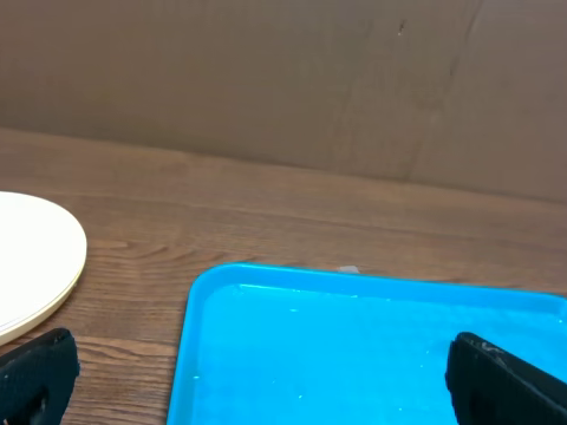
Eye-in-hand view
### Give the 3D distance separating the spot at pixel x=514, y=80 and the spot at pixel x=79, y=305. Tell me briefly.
The distance from the spot at pixel x=514, y=80 to the spot at pixel x=79, y=305 is 645 millimetres.

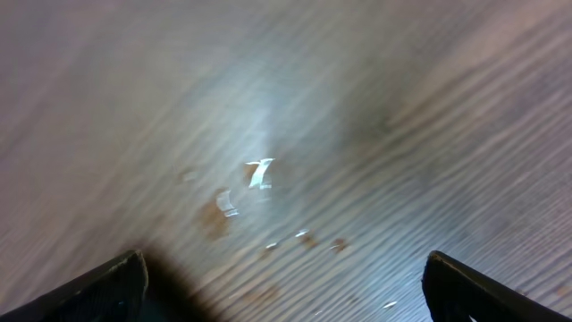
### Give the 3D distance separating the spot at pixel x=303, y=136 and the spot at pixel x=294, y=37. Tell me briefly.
The distance from the spot at pixel x=303, y=136 to the spot at pixel x=294, y=37 is 74 millimetres.

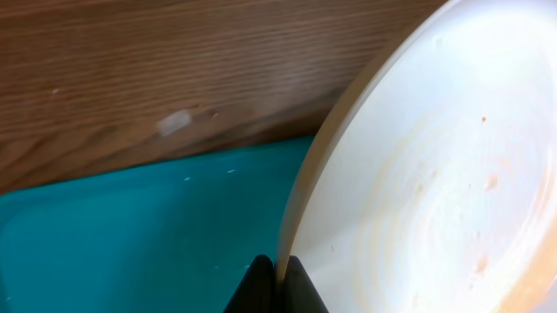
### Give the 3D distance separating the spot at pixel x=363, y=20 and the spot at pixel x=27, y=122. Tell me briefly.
The distance from the spot at pixel x=363, y=20 to the spot at pixel x=27, y=122 is 273 millimetres.

